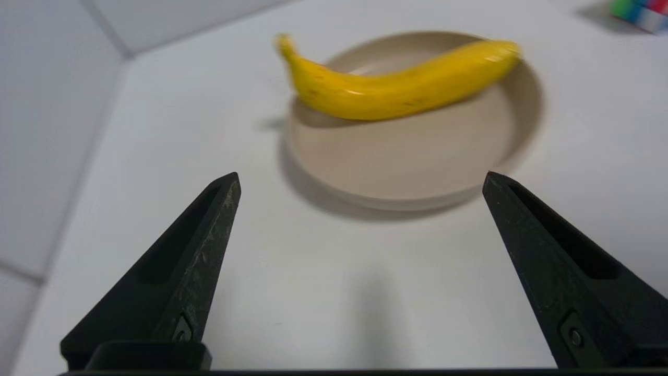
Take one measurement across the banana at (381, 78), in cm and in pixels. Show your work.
Physical span ≈ 17.3 cm
Endpoints: (290, 76), (495, 82)
Span in the image = sqrt((495 - 290)^2 + (82 - 76)^2) = 205 px
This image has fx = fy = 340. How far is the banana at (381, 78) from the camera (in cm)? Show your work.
Depth = focal length * physical span / span in the image = 340 * 17.3 / 205 = 28.7 cm
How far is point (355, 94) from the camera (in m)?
0.29
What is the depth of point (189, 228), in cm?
9.2
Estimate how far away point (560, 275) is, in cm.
8.0
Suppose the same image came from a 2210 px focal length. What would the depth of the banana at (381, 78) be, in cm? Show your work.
Depth = focal length * physical span / span in the image = 2210 * 17.3 / 205 = 186.5 cm
